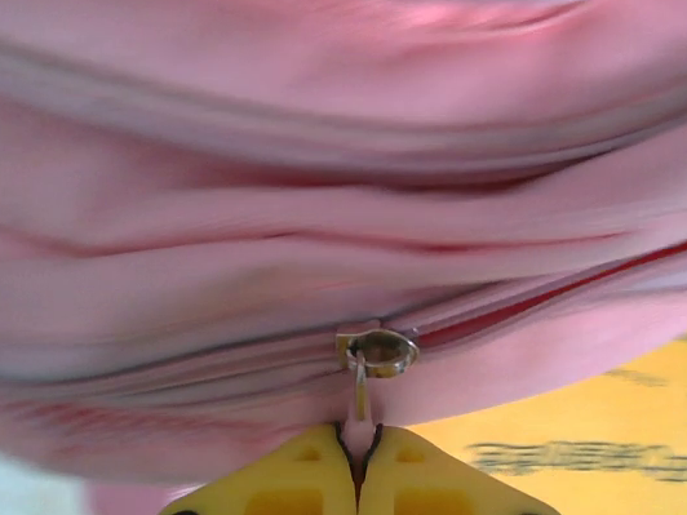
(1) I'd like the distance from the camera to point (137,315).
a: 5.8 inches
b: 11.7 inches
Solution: a
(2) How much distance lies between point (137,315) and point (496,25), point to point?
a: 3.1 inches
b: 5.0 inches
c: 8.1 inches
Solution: b
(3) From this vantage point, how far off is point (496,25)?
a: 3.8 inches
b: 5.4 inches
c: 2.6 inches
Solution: b
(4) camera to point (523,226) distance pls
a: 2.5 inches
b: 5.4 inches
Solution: b
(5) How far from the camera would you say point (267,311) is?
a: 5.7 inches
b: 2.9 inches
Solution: a
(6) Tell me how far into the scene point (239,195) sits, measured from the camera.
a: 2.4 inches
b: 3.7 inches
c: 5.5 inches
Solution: c
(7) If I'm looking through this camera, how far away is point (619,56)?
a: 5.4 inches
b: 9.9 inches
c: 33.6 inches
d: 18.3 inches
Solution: a
